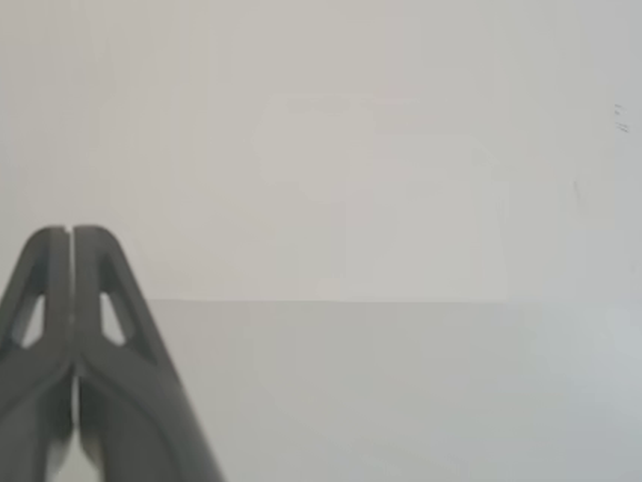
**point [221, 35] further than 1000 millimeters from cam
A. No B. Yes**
A

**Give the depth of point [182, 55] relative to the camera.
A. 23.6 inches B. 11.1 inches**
A

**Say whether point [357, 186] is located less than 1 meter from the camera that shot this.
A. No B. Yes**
B

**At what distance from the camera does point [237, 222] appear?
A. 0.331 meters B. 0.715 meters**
B

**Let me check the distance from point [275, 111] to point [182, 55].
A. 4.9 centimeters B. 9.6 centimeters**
B

